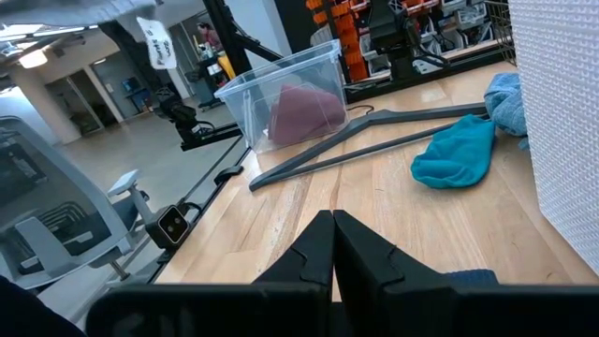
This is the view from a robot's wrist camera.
How far do you reckon pixel (415, 105) is from pixel (197, 205) (mm)?
Answer:
It comes to 457 millimetres.
How far does pixel (221, 246) lie from the point of view of this shot (mm)?
Answer:
Roughly 406 millimetres.
How far is pixel (42, 203) from me, looking through this camera (mm)?
Answer:
Looks like 1312 millimetres.
